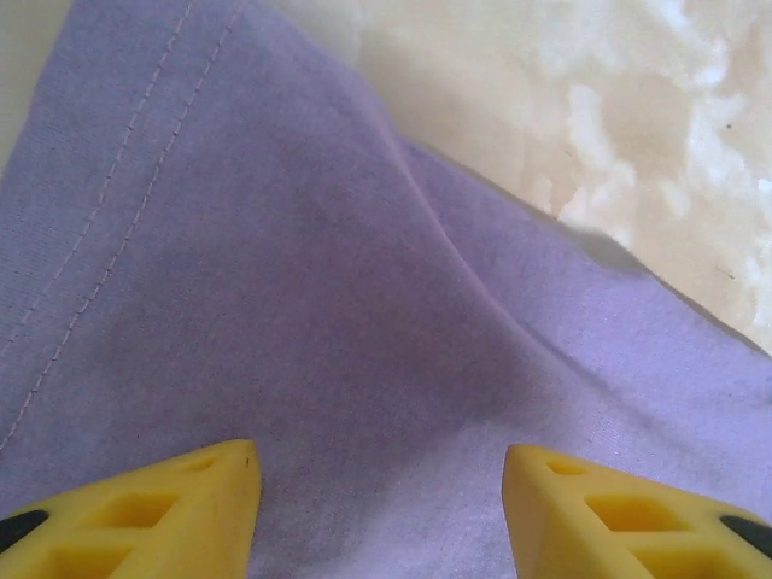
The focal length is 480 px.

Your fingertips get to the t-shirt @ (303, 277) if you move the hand 1 inch left, 1 inch up and 1 inch forward.
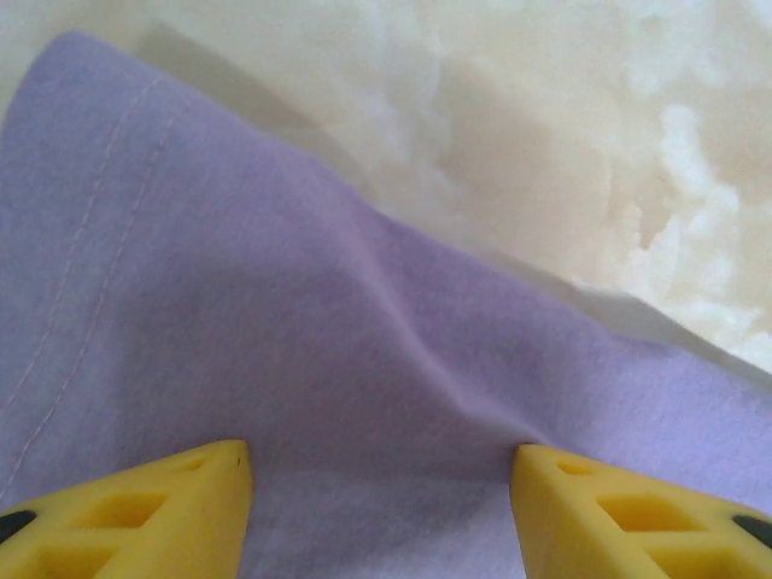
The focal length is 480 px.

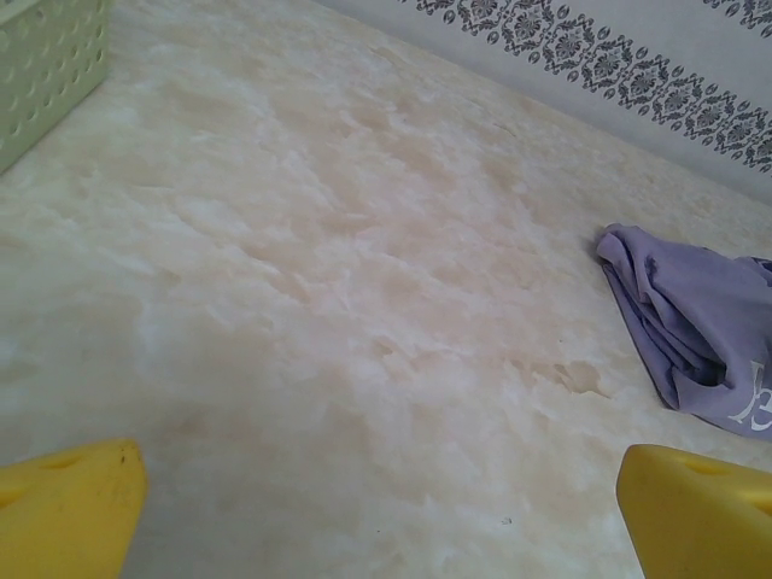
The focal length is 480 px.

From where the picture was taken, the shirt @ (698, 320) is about 14 inches away.
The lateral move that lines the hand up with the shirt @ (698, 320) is 9 inches right.
